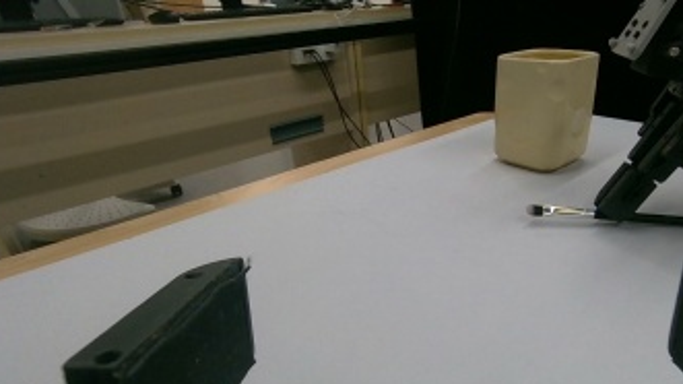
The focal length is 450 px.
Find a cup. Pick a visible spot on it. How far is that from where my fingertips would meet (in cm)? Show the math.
Where the fingertips would meet: at (449, 277), depth ≈ 11.4 cm
Cup: at (545, 77), depth ≈ 41.6 cm
Ahead = object depth − fingertip depth = 41.6 − 11.4 = 30.2 cm
Right of the fingertips ≈ 11.6 cm
Down from the fingertips ≈ -16.7 cm
Distance = √(ahead² + right² + down²) = √(30.2² + 11.6² + (-16.7)²) = 36.4 cm
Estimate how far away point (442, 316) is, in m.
0.273
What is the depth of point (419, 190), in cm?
44.5
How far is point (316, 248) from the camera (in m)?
0.354
